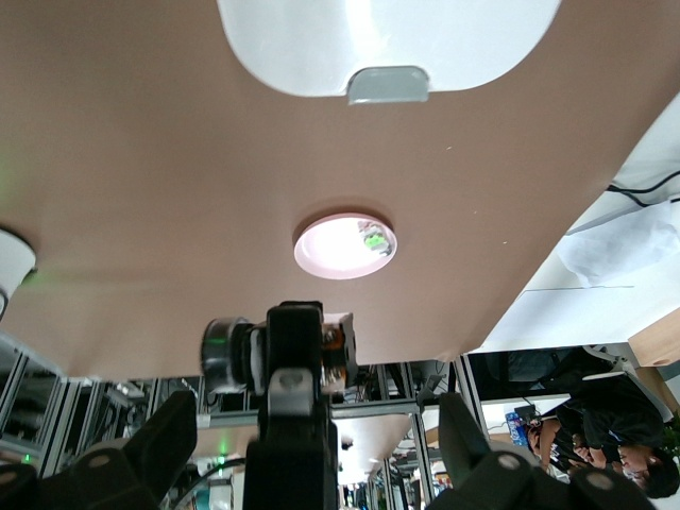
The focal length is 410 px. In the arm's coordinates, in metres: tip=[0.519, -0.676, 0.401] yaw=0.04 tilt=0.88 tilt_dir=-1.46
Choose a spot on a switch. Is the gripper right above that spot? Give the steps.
Switch: pixel (337, 342)
Spot straight below the gripper: (297, 68)
Error right in the picture: about 0.012 m
Error up in the picture: about -0.106 m
Picture right, in the arm's axes = (cos(yaw), sin(yaw)) = (cos(0.04), sin(0.04)) = (0.999, 0.040)
Picture up, in the arm's axes = (-sin(yaw), cos(yaw)) = (-0.040, 0.999)
Move = error right * picture right + error up * picture up = 0.012 * (0.999, 0.040) + (-0.106) * (-0.040, 0.999) = (0.016, -0.105) m
Target = tip + move = (0.519, -0.676) + (0.016, -0.105) = (0.535, -0.781) m
Distance to move = sqrt(0.016^2 + (-0.105)^2) = 0.106 m
Lined up (within 0.02 m)? 0.106 >= 0.02, so no
